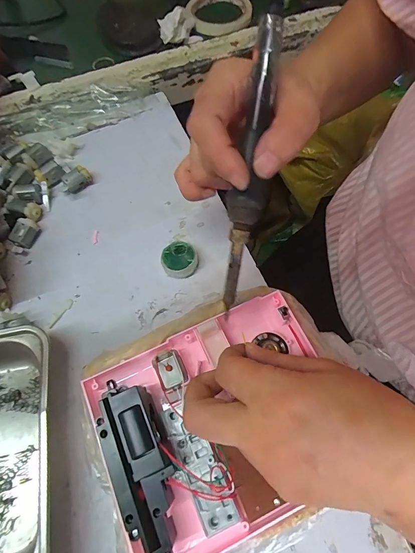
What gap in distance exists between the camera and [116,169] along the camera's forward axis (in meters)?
0.361

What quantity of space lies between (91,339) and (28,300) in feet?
0.243

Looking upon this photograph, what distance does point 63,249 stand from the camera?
31.7 centimetres

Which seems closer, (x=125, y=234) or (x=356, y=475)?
(x=356, y=475)

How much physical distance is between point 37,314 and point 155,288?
110mm

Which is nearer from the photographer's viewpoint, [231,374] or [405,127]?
[231,374]

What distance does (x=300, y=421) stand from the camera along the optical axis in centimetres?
15.6

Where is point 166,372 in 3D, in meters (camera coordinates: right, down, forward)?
(-0.029, 0.068, 0.225)

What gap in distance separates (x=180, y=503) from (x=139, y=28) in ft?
1.760

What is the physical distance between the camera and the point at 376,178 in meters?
0.250

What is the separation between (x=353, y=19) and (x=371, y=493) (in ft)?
1.217

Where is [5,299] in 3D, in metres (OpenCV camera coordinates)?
(-0.182, 0.021, 0.288)

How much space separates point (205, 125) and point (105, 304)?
18.7 centimetres

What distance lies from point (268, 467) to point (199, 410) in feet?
0.150

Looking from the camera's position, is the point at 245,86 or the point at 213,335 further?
the point at 213,335

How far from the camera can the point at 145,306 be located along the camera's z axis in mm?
293

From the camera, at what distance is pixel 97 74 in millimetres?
401

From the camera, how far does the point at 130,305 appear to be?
0.294m

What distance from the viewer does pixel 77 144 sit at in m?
0.372

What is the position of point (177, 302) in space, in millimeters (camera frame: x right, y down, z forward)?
(-28, 24, 294)

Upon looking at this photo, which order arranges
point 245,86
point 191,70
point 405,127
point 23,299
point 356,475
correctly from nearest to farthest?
point 356,475, point 245,86, point 405,127, point 23,299, point 191,70

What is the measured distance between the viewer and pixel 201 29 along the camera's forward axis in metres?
0.444

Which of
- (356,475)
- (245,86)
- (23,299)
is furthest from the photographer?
(23,299)
